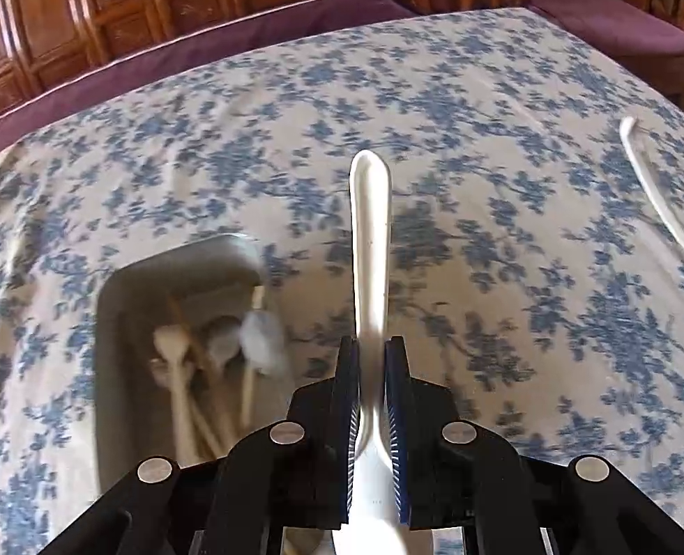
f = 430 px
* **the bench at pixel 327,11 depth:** 38 inches
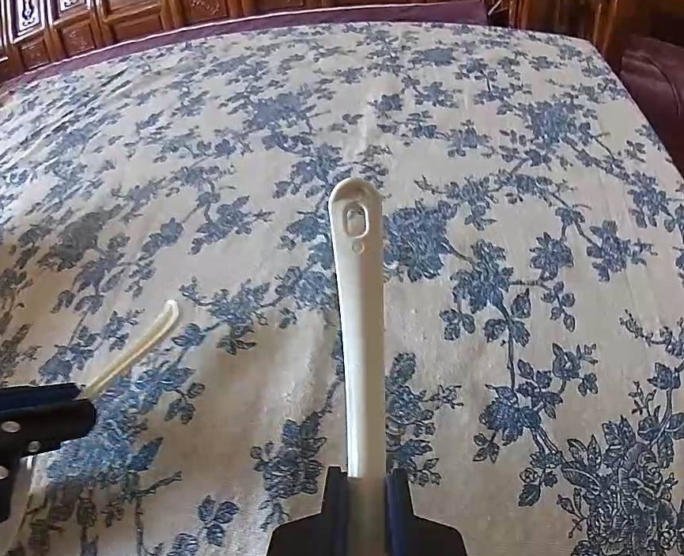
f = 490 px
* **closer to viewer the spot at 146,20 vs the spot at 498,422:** the spot at 498,422
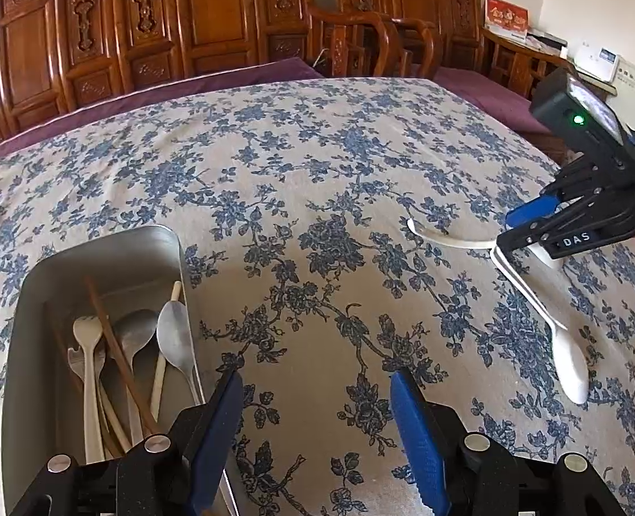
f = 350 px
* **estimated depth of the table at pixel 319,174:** 14 inches
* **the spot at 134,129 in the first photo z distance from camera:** 20 inches
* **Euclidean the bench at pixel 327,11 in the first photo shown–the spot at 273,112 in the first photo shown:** 27 inches
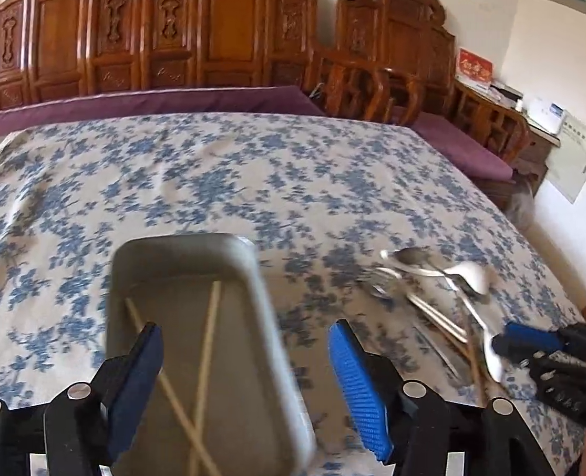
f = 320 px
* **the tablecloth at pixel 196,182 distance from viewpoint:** 17 inches
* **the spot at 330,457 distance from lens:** 8 inches
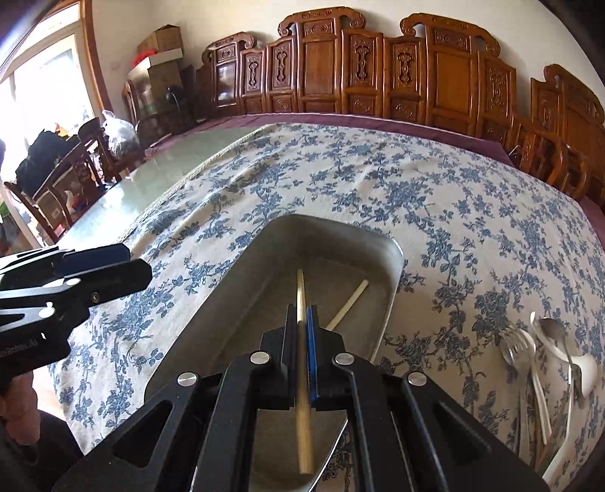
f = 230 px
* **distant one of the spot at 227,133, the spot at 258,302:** the spot at 227,133
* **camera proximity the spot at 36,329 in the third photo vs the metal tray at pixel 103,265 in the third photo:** the spot at 36,329 in the third photo
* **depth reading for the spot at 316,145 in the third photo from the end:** 16 inches
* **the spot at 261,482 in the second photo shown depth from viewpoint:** 7 inches
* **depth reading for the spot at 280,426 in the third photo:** 7 inches
